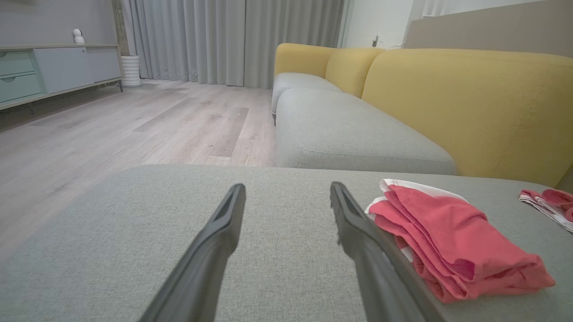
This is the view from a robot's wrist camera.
**Question:** How far does the camera sit from the surface at [347, 233]? Tell me briefly.
**Answer:** 0.080m.

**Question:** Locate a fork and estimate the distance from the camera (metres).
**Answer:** I'd need a view that shows the fork, and this one doesn't.

**Question:** i need the depth for the surface at [86, 217]
Tell me briefly.
**Answer:** About 0.287m from the camera.

**Question:** Range to the low cabinet? Tell me briefly.
**Answer:** It's roughly 1.591m from the lens.

**Question:** Work out how far the folded garment at [447, 233] is from the camera's viewpoint. Tell me briefly.
**Answer:** 0.256m, roughly.

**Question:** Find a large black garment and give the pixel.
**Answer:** I can't answer that: there isn't a large black garment in the photo.

